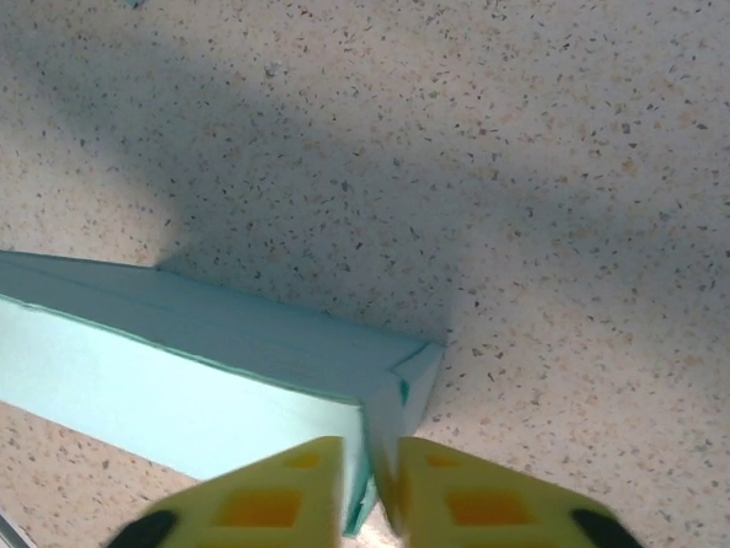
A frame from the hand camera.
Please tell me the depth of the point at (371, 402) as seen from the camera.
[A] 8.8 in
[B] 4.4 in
B

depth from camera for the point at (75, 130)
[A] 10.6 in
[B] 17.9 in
A

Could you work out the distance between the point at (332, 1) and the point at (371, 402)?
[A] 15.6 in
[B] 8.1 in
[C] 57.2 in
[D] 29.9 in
B

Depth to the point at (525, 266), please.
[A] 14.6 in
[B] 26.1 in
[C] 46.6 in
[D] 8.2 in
D

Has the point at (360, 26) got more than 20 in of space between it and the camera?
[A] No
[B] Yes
A

